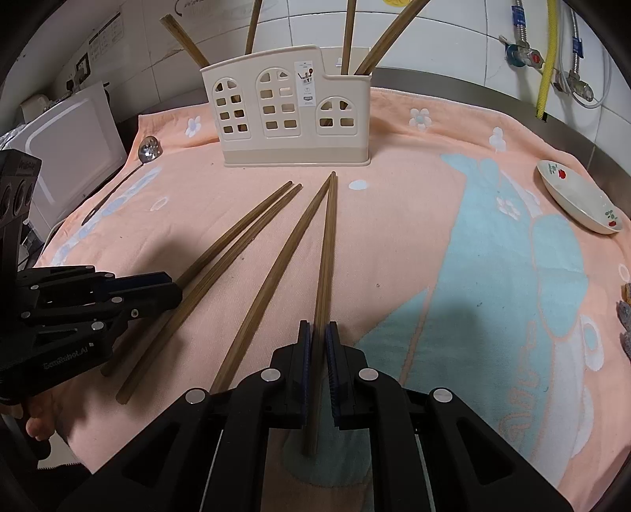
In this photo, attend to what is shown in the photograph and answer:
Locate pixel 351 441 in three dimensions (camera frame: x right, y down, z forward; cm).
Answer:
(1.7, 7.9, 8.9)

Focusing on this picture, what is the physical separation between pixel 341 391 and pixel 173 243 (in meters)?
0.191

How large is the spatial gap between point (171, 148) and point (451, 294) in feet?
1.757

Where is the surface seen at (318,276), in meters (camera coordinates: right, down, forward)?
(0.002, 0.005, 0.155)

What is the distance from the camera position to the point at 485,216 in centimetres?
18.7

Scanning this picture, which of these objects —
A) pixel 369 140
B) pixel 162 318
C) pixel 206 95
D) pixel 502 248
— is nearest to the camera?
pixel 162 318

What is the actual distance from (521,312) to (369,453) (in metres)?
0.133

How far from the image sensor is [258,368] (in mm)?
117

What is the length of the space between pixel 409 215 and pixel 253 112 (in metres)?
0.200

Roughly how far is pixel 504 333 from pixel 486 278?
44 mm

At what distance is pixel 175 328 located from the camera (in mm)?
134

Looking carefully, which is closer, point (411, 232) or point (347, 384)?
point (347, 384)

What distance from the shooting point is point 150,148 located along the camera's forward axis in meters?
0.384

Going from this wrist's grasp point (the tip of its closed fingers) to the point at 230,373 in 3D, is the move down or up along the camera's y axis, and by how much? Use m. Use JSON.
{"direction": "down", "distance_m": 0.019}

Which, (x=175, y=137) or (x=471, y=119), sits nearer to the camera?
(x=471, y=119)

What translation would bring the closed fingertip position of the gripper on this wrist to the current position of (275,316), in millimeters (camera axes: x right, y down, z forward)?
(-24, -9, 9)

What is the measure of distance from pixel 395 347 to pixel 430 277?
0.185 feet

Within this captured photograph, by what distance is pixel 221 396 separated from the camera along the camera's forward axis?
0.236 feet

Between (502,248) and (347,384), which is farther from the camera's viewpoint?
(502,248)

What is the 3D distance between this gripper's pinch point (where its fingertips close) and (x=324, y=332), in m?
0.005

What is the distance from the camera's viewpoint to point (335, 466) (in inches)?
3.21

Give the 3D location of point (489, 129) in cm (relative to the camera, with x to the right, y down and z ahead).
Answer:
(28.7, -22.8, 27.2)

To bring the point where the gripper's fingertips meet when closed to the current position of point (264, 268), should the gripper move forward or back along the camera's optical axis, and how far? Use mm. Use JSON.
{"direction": "forward", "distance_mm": 34}

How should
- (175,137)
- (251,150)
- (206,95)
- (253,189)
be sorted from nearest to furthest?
(253,189) < (251,150) < (206,95) < (175,137)

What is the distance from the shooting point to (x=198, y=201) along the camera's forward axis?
235 mm

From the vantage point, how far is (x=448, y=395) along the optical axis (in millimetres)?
64

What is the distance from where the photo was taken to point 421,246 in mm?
166
